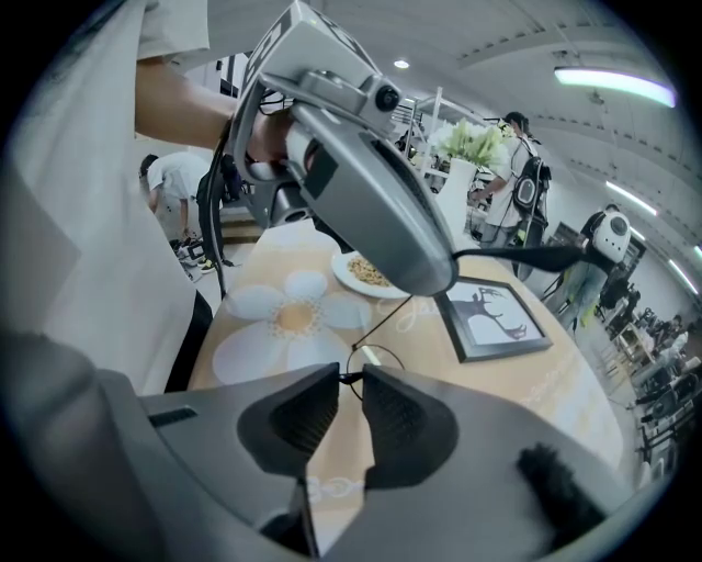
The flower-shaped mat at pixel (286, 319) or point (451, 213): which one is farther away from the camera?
point (451, 213)
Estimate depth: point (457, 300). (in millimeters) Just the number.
219
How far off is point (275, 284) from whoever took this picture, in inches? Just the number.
8.4
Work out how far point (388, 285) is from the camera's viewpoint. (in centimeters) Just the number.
22.7
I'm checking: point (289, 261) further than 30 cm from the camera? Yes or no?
No
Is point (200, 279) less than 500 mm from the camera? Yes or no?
No
